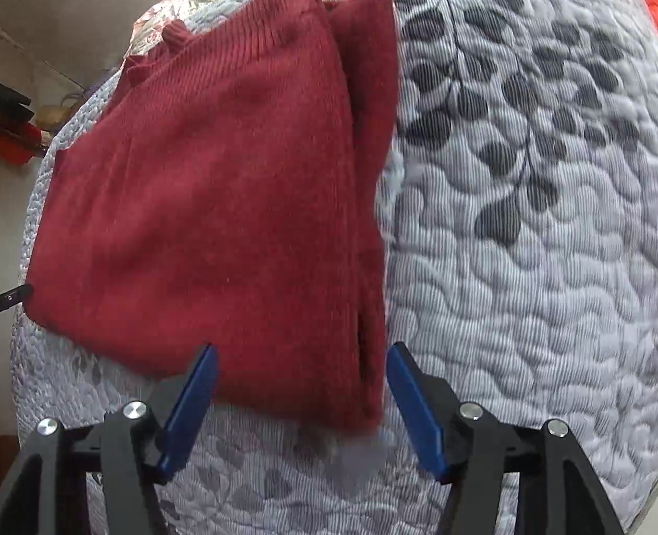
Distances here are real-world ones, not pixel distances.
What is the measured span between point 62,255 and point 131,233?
0.536 feet

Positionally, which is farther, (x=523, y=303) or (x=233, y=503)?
(x=233, y=503)

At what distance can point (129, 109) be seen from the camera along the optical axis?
25.7cm

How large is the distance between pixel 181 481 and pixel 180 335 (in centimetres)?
12.6

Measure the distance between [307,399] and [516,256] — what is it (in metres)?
0.126

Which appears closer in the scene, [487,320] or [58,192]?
[487,320]

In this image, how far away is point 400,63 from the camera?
0.512 feet

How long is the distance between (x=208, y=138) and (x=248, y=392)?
163mm

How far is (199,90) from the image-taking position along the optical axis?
19.5cm

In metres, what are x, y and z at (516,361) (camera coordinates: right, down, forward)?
(0.092, 0.045, 0.132)

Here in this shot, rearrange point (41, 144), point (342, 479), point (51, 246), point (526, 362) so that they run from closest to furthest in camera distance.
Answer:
point (526, 362) → point (342, 479) → point (51, 246) → point (41, 144)

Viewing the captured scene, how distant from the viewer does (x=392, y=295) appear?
0.534ft

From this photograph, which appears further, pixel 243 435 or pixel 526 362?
pixel 243 435

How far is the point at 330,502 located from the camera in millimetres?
155

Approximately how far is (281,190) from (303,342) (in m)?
0.077

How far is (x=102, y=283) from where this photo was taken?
235 mm

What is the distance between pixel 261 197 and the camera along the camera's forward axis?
0.166m

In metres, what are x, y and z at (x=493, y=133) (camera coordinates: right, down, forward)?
(0.088, -0.070, 0.143)

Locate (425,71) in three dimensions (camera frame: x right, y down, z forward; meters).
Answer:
(0.056, -0.110, 0.150)

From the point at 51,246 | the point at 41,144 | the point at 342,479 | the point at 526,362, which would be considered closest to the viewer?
the point at 526,362

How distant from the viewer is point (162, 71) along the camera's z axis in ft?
0.761

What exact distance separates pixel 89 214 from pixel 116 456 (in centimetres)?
31.8

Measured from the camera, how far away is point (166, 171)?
20.9 cm
